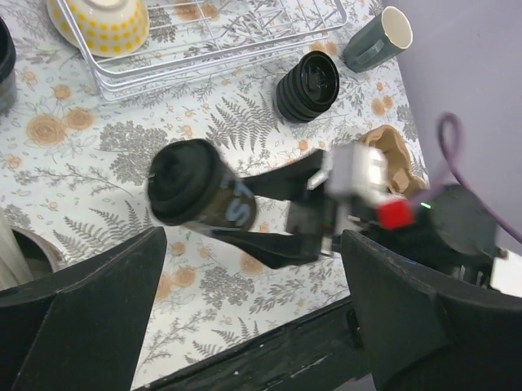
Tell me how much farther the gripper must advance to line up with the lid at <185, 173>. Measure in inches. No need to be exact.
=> 4
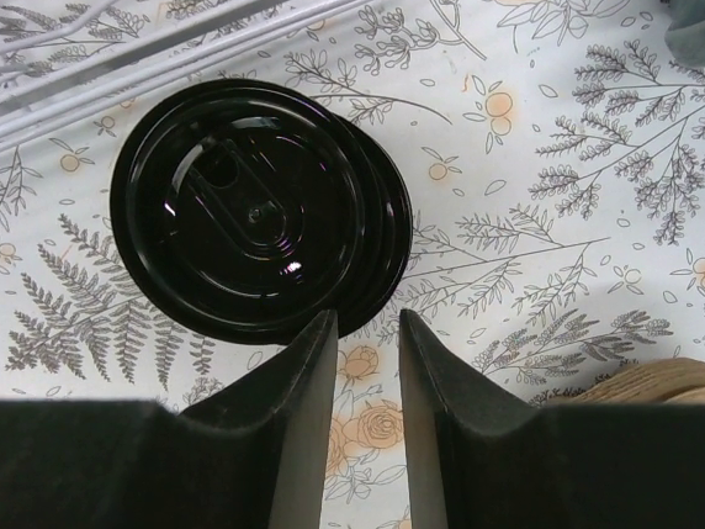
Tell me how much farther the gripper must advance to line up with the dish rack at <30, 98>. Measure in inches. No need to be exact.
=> 5
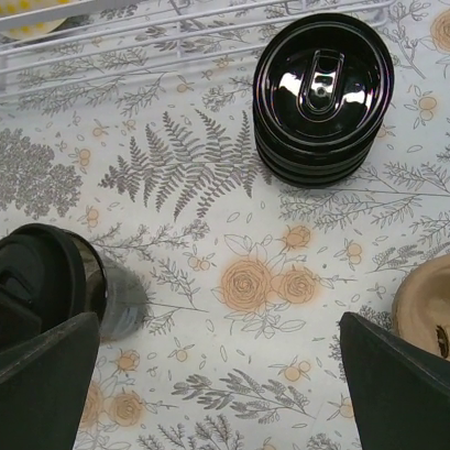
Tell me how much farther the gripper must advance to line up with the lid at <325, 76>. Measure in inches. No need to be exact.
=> 8
